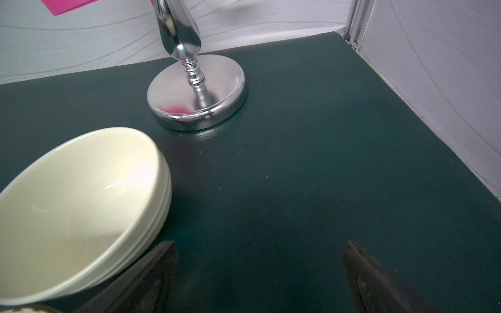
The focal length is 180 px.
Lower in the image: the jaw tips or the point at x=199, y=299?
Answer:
The point at x=199, y=299 is lower in the image.
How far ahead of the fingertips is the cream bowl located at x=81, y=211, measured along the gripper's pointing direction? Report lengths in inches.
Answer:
2.1 in or so.
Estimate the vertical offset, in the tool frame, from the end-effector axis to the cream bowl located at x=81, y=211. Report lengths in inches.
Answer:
In the gripper frame, the vertical correction needed to align with the cream bowl located at x=81, y=211 is 1.0 in down.
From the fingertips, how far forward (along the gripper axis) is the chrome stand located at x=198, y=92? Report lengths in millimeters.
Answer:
Looks like 208 mm.
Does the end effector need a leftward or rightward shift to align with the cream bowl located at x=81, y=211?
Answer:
Left for the cream bowl located at x=81, y=211.
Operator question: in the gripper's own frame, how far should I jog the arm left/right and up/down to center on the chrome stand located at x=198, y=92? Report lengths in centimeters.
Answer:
The gripper should go 8.3 cm left and 4.8 cm up.
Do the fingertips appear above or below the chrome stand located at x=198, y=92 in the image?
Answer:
The fingertips appear below the chrome stand located at x=198, y=92 in the image.
